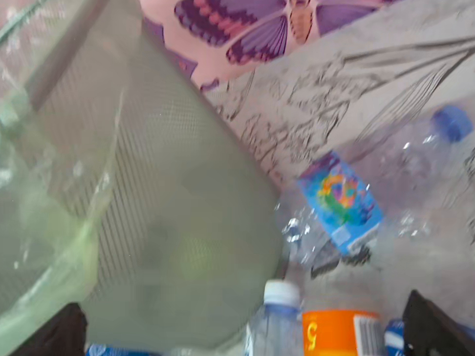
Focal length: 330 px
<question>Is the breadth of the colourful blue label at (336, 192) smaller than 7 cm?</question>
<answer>Yep.</answer>
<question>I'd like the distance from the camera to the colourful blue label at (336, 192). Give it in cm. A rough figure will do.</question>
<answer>29 cm.</answer>
